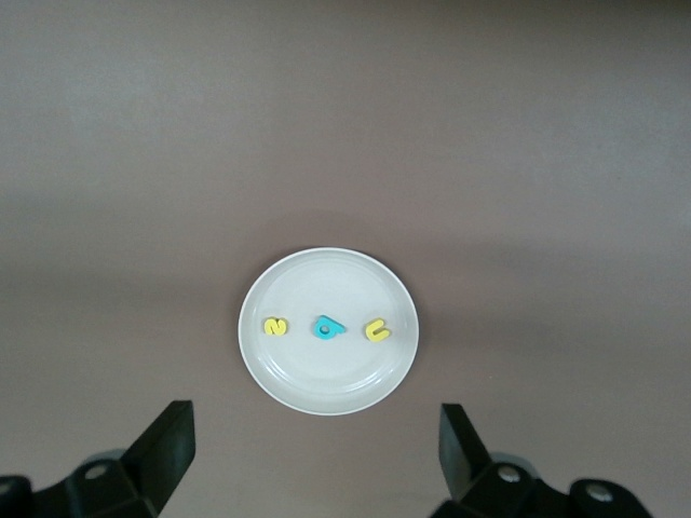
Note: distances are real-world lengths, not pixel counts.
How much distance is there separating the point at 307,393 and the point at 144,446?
0.383 m

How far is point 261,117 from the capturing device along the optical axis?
0.429 m

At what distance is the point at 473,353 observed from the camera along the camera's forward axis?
0.488 metres

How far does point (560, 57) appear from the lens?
16.45 inches

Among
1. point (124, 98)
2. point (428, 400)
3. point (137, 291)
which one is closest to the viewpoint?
point (124, 98)

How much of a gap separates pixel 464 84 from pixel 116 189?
382 millimetres

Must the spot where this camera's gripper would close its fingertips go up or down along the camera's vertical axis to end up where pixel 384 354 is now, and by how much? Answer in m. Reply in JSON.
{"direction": "down", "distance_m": 0.047}

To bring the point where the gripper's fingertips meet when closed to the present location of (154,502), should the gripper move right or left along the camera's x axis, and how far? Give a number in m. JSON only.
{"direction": "left", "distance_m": 0.045}

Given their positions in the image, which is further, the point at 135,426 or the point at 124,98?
the point at 135,426

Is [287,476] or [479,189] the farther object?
[287,476]

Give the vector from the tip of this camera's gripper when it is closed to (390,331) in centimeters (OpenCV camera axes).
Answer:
(5.8, 2.0, 30.8)

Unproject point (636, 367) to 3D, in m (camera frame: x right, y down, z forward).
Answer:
(0.342, 0.127, 0.491)

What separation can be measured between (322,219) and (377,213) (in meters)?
0.060

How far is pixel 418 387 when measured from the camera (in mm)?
497

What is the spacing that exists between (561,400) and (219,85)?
527 mm

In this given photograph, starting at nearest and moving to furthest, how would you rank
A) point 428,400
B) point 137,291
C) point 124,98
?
point 124,98 < point 137,291 < point 428,400

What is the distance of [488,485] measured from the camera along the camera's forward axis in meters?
0.101

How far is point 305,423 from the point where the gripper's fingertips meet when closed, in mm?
374

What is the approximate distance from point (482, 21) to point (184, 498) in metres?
0.654

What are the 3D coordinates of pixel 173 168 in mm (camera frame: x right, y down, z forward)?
(-185, -97, 440)

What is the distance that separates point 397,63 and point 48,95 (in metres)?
0.358

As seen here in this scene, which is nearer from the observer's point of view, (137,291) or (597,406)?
(137,291)

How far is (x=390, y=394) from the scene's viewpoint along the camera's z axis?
499mm

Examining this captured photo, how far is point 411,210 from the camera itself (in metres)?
0.451

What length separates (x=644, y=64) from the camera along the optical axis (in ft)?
1.377

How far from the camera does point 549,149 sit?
1.435 feet

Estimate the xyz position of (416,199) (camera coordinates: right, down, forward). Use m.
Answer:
(0.073, -0.066, 0.448)
